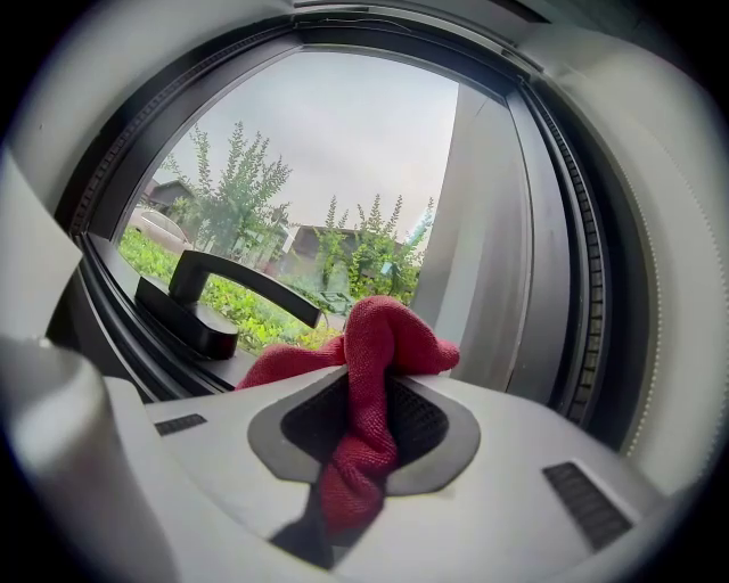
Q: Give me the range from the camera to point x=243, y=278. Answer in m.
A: Around 0.094m.
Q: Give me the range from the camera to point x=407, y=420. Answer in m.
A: Around 0.074m.
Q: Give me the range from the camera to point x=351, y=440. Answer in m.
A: Around 0.079m.
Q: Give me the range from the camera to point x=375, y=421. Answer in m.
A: Around 0.079m.
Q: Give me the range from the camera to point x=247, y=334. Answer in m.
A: Around 0.437m.
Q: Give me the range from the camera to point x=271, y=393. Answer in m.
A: Around 0.060m.
